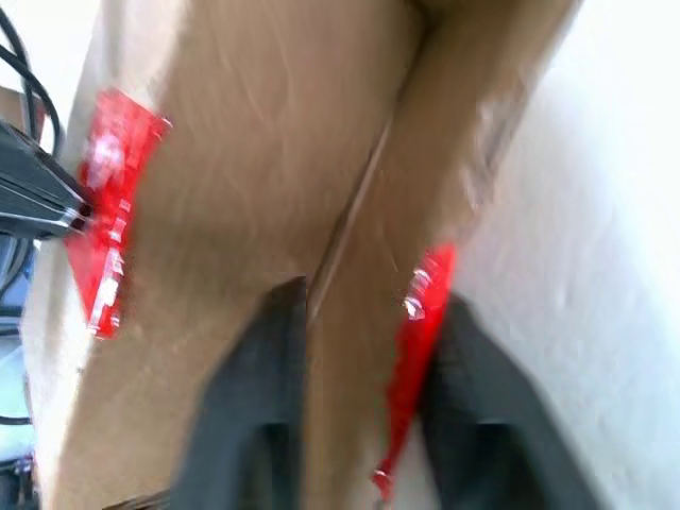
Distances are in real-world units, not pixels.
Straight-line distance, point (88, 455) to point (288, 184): 3.2 in.
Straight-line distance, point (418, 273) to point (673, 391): 1.9 in.
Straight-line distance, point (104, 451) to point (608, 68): 5.5 in.
